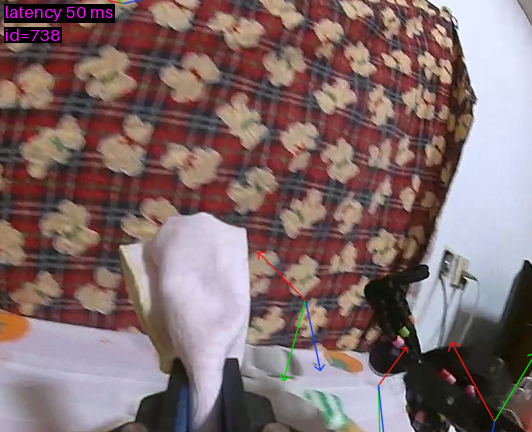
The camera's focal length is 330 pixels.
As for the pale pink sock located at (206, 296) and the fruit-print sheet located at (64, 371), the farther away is the fruit-print sheet.
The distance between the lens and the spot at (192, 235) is 13 cm.
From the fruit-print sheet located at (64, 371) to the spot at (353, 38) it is 69 cm.
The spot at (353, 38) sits 53 cm from the camera.
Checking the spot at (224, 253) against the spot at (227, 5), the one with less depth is the spot at (224, 253).
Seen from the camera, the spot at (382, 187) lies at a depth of 63 cm.
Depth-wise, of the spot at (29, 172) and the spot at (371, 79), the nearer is the spot at (29, 172).
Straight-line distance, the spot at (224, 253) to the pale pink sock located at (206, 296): 2 cm.
